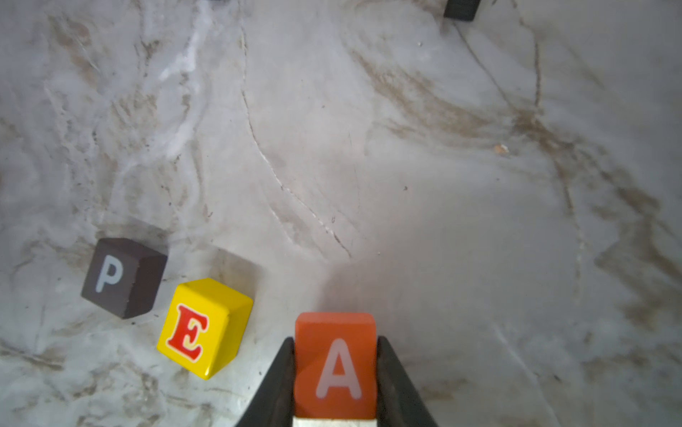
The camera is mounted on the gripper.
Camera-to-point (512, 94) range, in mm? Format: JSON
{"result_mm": 104}
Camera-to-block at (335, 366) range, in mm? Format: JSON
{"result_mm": 84}
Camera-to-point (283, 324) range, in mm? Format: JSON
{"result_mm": 113}
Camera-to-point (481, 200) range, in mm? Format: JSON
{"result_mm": 102}
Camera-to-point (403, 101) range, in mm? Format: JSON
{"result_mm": 113}
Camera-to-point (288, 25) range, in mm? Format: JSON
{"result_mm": 128}
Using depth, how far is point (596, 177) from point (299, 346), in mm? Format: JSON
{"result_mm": 129}
